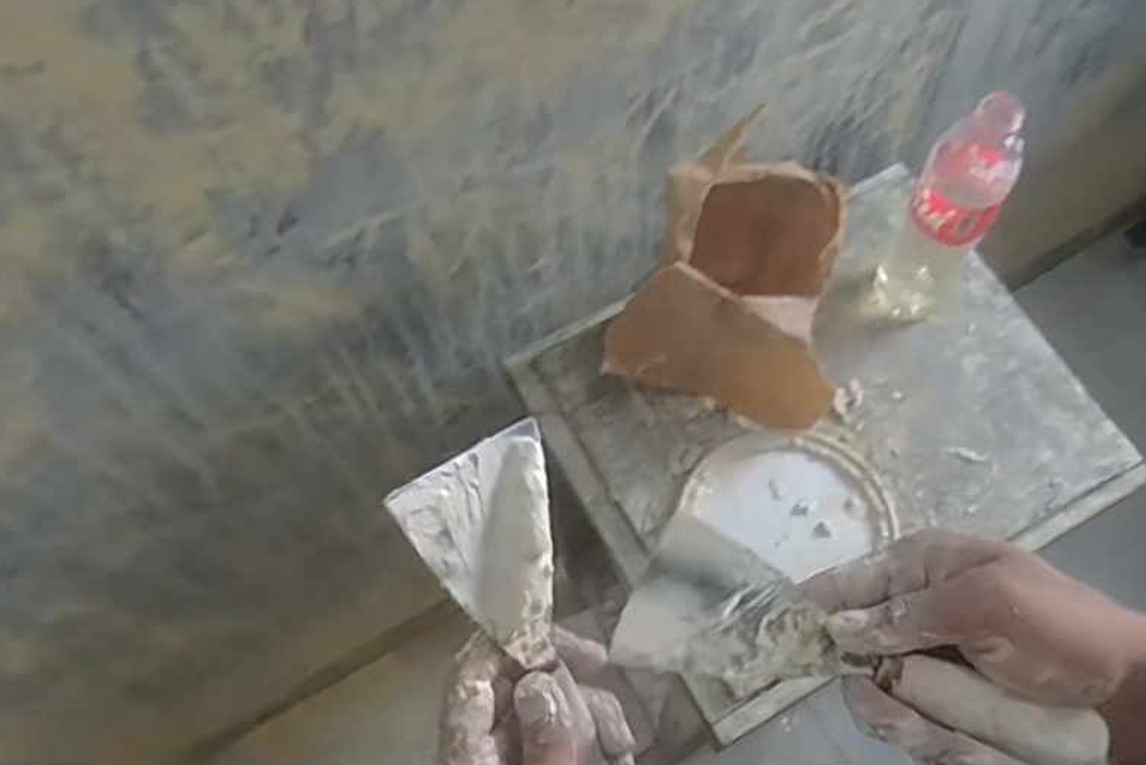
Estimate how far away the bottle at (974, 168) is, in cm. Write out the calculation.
Opposite edges: (1012, 95), (932, 239)
Physical span ~ 12.1 cm
Apparent span = sqrt((1012 - 932)**2 + (239 - 95)**2) = 165 px
Focal length ~ 830 px
Depth = focal length * physical span / apparent span = 830 * 12.1 / 165 = 60.9 cm
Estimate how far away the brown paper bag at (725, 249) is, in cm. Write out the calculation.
Opposite edges: (760, 107), (760, 426)
Physical span ~ 25.3 cm
Apparent span = 426 - 107 = 319 px
Depth = focal length * physical span / apparent span = 830 * 25.3 / 319 = 65.8 cm
